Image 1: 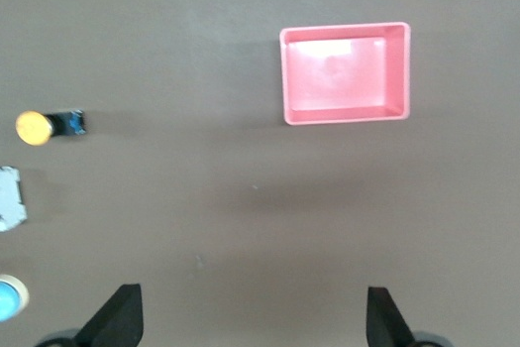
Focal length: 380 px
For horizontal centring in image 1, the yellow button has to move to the right.
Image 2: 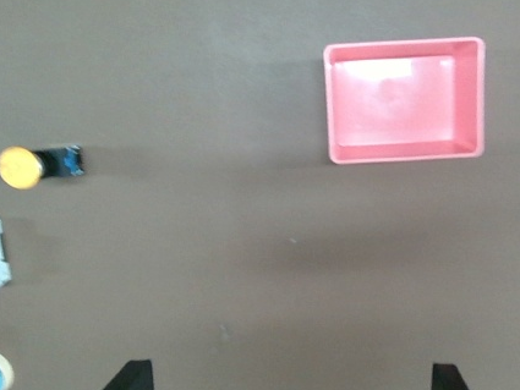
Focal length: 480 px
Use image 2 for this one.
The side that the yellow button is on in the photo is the left.
